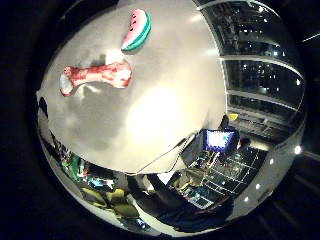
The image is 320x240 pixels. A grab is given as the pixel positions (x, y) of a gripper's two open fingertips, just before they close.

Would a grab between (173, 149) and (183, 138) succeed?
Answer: No

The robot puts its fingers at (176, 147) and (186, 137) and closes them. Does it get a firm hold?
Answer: Yes

